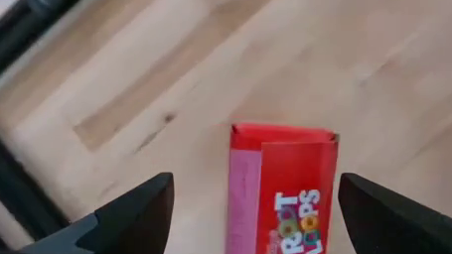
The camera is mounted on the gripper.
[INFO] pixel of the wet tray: Wet tray not visible
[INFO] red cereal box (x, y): x=279, y=213
